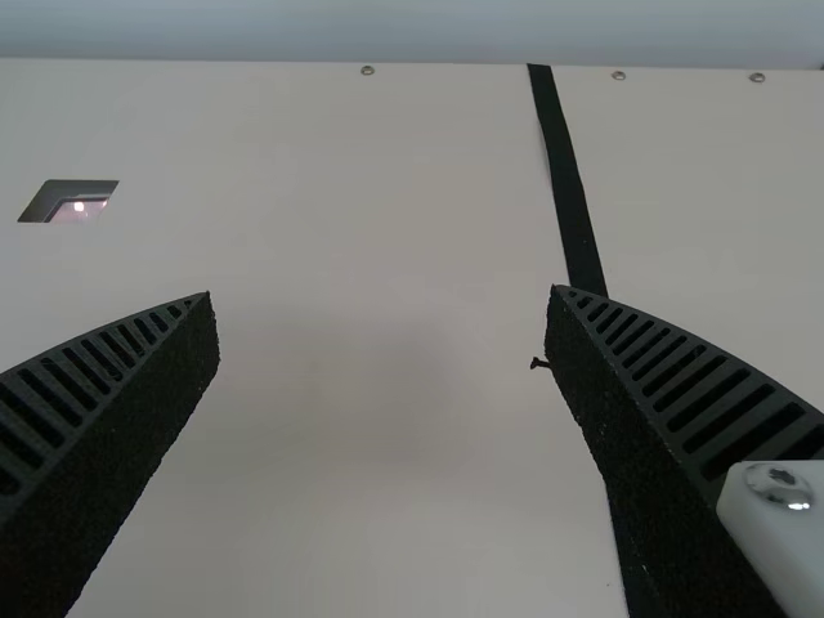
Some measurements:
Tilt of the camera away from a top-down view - 37 degrees
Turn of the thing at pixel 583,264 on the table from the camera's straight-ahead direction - 3 degrees
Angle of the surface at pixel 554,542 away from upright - 90 degrees
